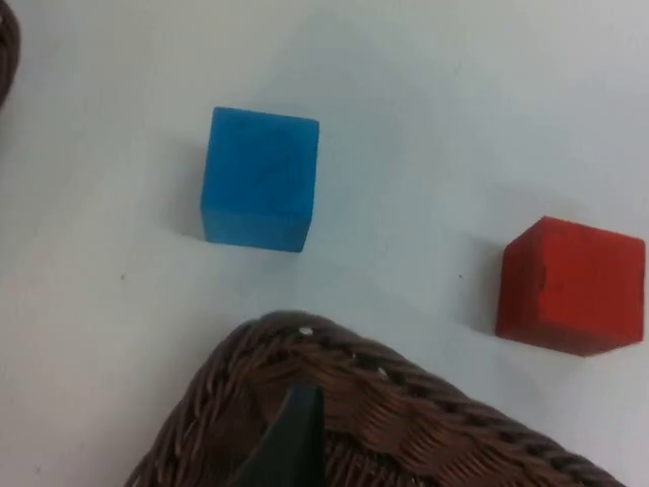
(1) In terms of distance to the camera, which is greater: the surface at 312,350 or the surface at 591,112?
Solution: the surface at 591,112
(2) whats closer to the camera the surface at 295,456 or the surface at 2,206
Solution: the surface at 295,456
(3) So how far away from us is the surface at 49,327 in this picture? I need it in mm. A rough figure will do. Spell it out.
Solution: two hundred ninety-one millimetres
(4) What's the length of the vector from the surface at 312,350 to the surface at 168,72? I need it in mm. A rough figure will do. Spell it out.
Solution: one hundred eighty-nine millimetres
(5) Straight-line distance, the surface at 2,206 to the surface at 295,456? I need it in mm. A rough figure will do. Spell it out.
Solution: two hundred seventy-one millimetres
